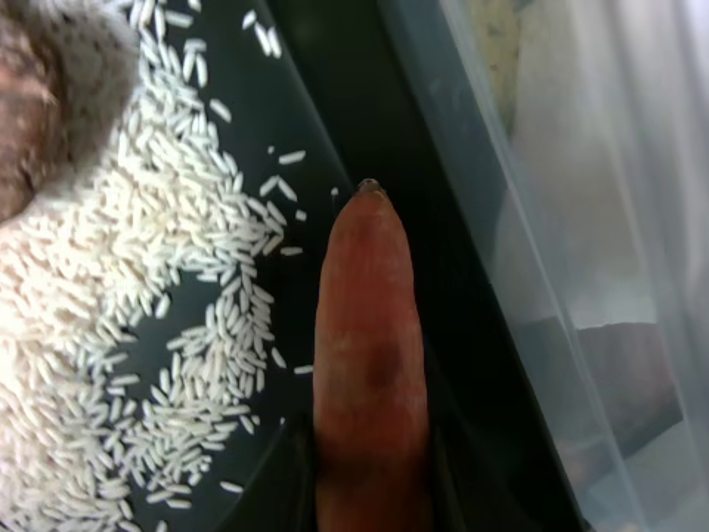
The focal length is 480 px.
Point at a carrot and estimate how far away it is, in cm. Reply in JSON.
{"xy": [371, 415], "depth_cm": 8.3}
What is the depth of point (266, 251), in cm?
13.0
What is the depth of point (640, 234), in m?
0.15
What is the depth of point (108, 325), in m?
0.12
